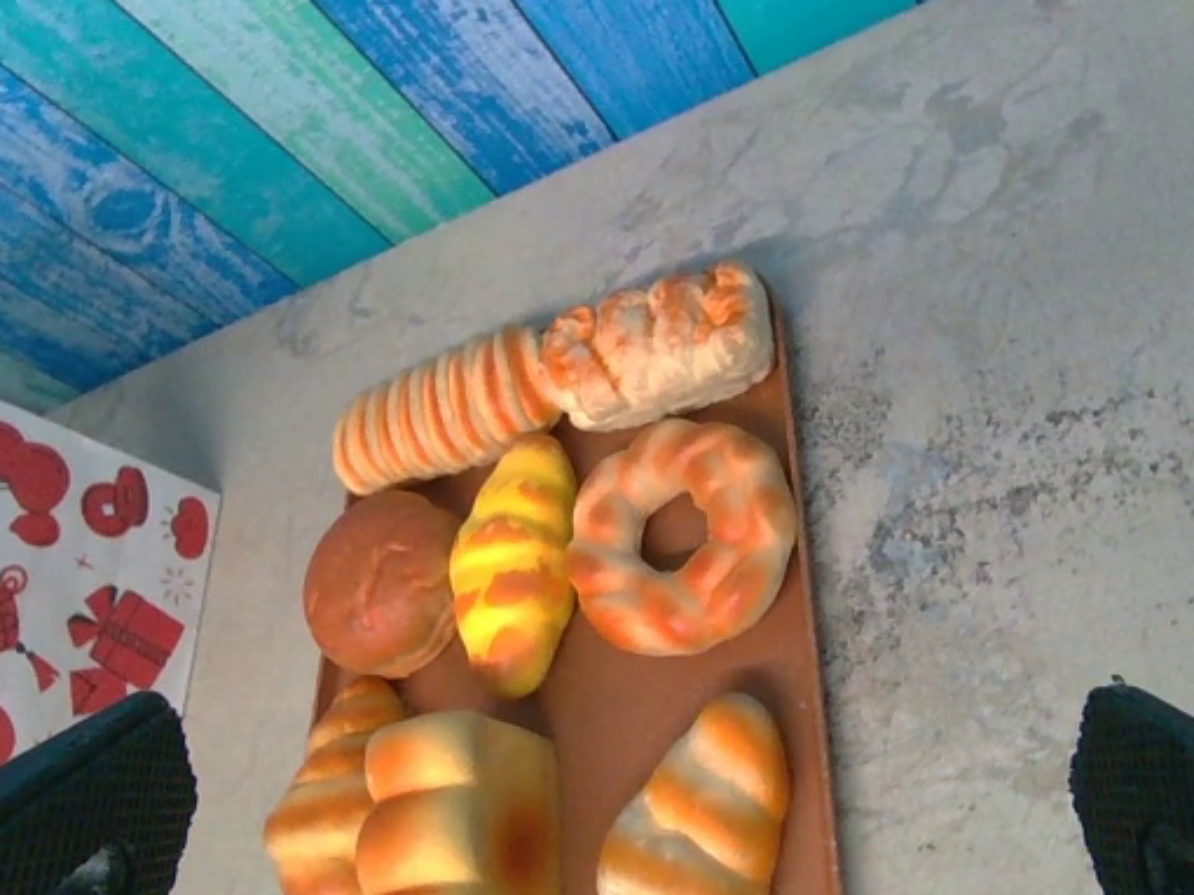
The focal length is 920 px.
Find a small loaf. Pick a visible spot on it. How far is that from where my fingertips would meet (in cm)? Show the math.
Where the fingertips would meet: at (630, 738), depth ≈ 9.6 cm
Small loaf: at (691, 846), depth ≈ 31.4 cm
Forward = object depth - fingertip depth = 31.4 - 9.6 = 21.8 cm
Right of the fingertips ≈ 2.5 cm
Down from the fingertips ≈ 11.2 cm
Straight-line distance = sqrt(forward^2 + right^2 + down^2) = sqrt(21.8^2 + 2.5^2 + 11.2^2) = 24.6 cm
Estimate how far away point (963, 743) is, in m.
0.316
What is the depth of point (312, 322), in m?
0.653
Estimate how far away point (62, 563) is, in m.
0.513
